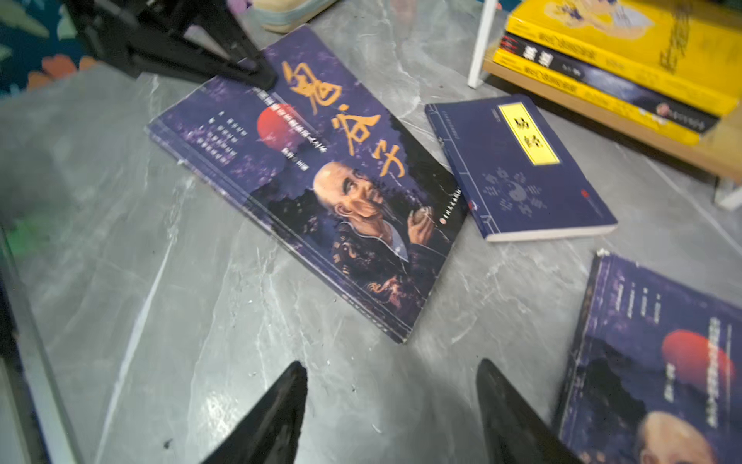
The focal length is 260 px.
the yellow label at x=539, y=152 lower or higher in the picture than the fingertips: higher
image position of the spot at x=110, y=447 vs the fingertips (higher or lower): lower
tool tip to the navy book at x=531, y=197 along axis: 0.159 metres
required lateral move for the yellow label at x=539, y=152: right
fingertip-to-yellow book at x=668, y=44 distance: 0.381 metres
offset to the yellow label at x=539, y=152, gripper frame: 0.161 metres right / 0.027 metres up / 0.211 metres forward
